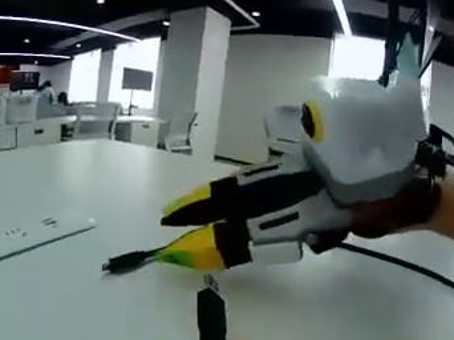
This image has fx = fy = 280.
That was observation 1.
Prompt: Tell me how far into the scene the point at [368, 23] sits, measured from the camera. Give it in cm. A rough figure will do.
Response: around 357 centimeters

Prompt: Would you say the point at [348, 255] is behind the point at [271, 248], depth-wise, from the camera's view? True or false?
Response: true

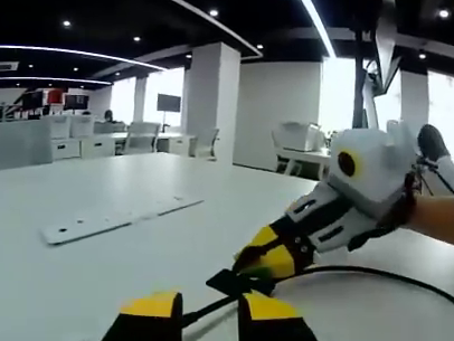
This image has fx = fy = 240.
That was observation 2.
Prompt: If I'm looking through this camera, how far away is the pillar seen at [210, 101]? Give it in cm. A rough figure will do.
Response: around 425 centimeters

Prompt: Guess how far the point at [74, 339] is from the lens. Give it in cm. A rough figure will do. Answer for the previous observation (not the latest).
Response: around 12 centimeters

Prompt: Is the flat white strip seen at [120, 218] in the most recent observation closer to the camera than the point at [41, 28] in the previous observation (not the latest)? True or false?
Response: true

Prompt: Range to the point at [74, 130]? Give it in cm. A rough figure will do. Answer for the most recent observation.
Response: around 209 centimeters

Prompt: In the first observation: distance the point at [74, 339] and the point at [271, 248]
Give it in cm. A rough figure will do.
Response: around 13 centimeters

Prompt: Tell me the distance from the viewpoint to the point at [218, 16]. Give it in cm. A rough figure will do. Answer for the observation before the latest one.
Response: around 396 centimeters

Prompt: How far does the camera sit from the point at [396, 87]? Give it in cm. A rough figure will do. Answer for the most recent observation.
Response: around 360 centimeters

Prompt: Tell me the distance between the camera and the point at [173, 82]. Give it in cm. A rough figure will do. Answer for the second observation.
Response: around 578 centimeters

